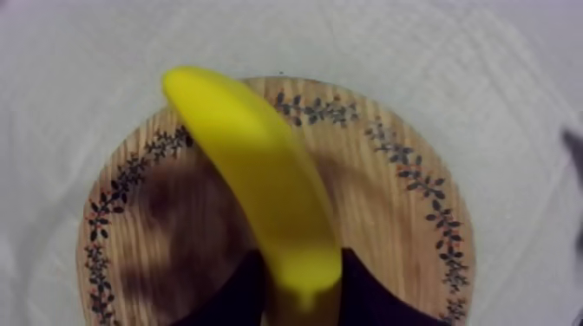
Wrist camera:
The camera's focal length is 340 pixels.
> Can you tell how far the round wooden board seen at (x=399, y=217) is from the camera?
24.4 centimeters
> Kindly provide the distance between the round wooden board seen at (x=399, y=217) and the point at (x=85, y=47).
30.6 centimeters
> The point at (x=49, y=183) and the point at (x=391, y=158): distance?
29.3 centimeters
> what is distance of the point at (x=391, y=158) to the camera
24.0 centimeters
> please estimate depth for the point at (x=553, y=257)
25.3 centimeters
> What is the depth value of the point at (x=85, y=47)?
24.8 centimeters
